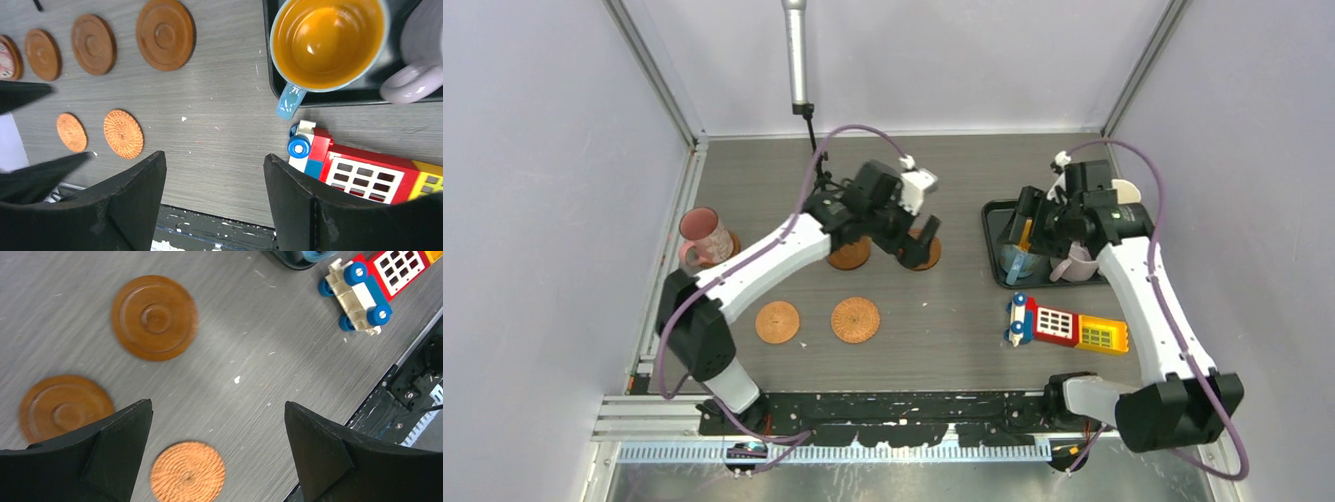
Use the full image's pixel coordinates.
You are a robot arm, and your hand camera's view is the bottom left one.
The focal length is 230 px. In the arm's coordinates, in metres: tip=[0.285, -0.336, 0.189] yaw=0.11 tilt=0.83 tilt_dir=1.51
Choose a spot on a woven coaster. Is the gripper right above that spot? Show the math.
Woven coaster: at (188, 477)
Spot straight below the gripper: (197, 383)
Gap right in the picture ≈ -0.014 m
Gap up in the picture ≈ -0.136 m
Picture right, in the arm's axes = (cos(yaw), sin(yaw)) = (cos(0.11), sin(0.11)) = (0.994, 0.110)
Picture up, in the arm's axes = (-sin(yaw), cos(yaw)) = (-0.110, 0.994)
Move = gap right × picture right + gap up × picture up = -0.014 × (0.994, 0.110) + (-0.136) × (-0.110, 0.994) = (0.001, -0.137) m
Goal = tip + move = (0.285, -0.336) + (0.001, -0.137) = (0.286, -0.473) m
Distance to move = √(0.001² + (-0.137)²) = 0.137 m
Lined up (within 0.02 m)? 0.137 ≥ 0.02, so no
